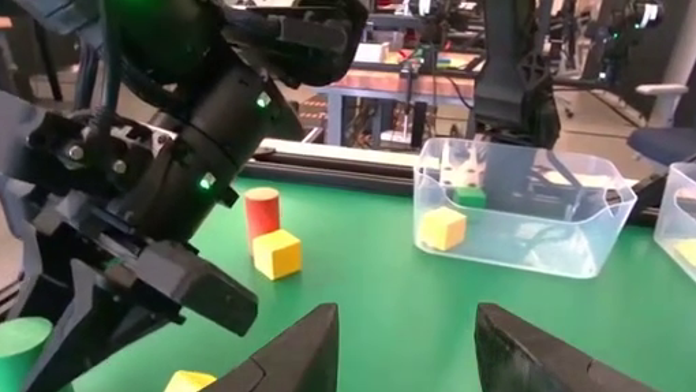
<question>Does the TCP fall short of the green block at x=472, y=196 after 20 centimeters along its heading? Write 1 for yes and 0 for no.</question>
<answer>1</answer>
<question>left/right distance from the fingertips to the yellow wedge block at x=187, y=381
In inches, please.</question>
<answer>left 4.6 inches</answer>
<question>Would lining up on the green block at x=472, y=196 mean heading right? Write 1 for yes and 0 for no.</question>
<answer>1</answer>
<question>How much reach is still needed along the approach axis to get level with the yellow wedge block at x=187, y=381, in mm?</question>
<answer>114 millimeters</answer>
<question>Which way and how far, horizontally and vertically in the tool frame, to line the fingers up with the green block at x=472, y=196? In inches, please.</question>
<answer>right 4.0 inches and down 2.3 inches</answer>
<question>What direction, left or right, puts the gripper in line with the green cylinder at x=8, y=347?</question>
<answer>left</answer>
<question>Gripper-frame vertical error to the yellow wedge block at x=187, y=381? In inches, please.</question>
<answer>down 4.0 inches</answer>
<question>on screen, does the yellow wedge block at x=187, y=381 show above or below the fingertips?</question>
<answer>below</answer>
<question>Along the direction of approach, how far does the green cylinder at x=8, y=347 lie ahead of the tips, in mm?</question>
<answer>86 millimeters</answer>
